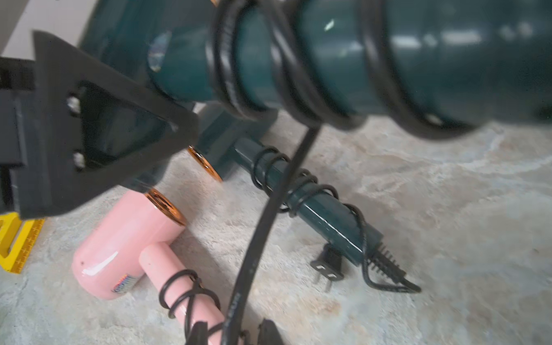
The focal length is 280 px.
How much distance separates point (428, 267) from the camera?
262mm

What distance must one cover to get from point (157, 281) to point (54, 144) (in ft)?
0.631

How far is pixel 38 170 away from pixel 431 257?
0.961 feet

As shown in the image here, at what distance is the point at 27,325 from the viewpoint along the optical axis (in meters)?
0.317

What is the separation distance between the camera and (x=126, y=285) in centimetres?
27.4

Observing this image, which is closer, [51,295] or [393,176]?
[393,176]

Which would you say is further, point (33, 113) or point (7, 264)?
point (7, 264)

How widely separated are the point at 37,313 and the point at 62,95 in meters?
0.380

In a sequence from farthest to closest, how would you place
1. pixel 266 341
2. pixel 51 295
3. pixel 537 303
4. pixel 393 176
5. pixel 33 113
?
pixel 51 295 → pixel 393 176 → pixel 537 303 → pixel 33 113 → pixel 266 341

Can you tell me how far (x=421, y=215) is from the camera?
28.3 centimetres

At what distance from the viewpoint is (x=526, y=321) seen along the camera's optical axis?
0.770ft

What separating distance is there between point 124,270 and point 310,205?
0.199 meters

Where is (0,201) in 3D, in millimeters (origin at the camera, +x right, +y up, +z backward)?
(-113, -11, -96)

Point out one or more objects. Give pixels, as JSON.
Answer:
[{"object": "dark teal hair dryer", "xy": [447, 43]}, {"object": "black cord", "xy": [280, 56]}]

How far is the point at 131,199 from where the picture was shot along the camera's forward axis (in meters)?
0.275

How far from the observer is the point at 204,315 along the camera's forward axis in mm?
237

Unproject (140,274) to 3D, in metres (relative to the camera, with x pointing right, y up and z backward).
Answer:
(-0.149, -0.104, -0.280)

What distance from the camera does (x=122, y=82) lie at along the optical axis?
0.412ft
